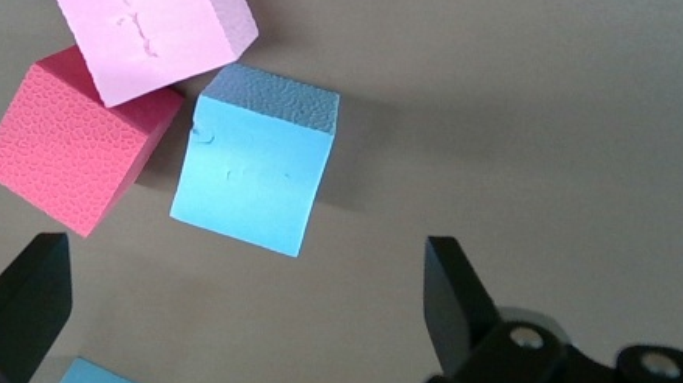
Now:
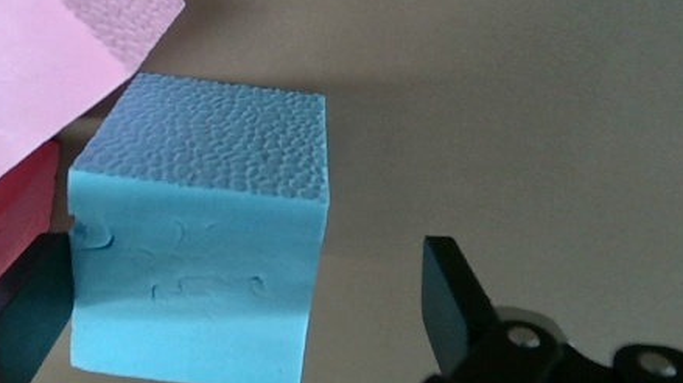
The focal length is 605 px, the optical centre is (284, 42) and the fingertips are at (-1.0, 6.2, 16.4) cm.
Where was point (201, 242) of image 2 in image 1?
[260, 149]
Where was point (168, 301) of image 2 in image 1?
[235, 182]
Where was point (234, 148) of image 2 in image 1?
[285, 105]
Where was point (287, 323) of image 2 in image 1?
[298, 206]
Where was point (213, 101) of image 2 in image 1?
[274, 83]
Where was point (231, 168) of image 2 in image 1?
[283, 112]
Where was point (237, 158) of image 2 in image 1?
[287, 109]
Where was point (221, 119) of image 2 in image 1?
[278, 91]
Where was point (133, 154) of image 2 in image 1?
[231, 96]
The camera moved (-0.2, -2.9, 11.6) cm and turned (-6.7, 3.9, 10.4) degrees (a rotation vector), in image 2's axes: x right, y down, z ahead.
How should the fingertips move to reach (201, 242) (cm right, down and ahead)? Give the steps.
Match in image 1: (260, 149)
Lens distortion: small
Corrected for the turn = (260, 149) rotated by (6.7, -3.9, -10.4) degrees = (233, 84)
Disparity in y = 84 - 242 = -158 px
Pixels from centre = 84 - 42 = 42 px
Depth = (focal length * move down - pixels from centre * move ahead) / disparity = (605 * (-2.9) - 42 * 11.6) / (-158) = (-1754.5 - 487.2) / (-158) = -2241.7 / (-158) = 14.2 cm
Right of the camera = (x - centre x) * depth / focal length = (201 - 284) * 14.2 / 605 = -1.9 cm
Down from the camera = (y - centre y) * depth / focal length = (242 - 42) * 14.2 / 605 = 4.7 cm
Offset = (right, down, depth) - fingertips = (-1.9, 4.7, 14.2) - (-1.0, 6.2, 16.4) = (-0.9, -1.5, -2.2) cm
Would the fingertips close on that exact spot? maybe
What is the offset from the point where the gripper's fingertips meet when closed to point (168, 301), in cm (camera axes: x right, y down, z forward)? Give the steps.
Match in image 1: (235, 182)
Lens distortion: small
Corrected for the turn = (235, 182) rotated by (6.7, -3.9, -10.4) degrees = (214, 120)
Disparity in y = 120 - 301 = -181 px
Pixels from centre = 120 - 42 = 78 px
Depth = (focal length * move down - pixels from centre * move ahead) / disparity = (605 * (-2.9) - 78 * 11.6) / (-181) = (-1754.5 - 904.8) / (-181) = -2659.3 / (-181) = 14.7 cm
Right of the camera = (x - centre x) * depth / focal length = (168 - 284) * 14.7 / 605 = -2.8 cm
Down from the camera = (y - centre y) * depth / focal length = (301 - 42) * 14.7 / 605 = 6.3 cm
Offset = (right, down, depth) - fingertips = (-2.8, 6.3, 14.7) - (-1.0, 6.2, 16.4) = (-1.8, 0.1, -1.7) cm
Would the fingertips close on that exact spot? yes
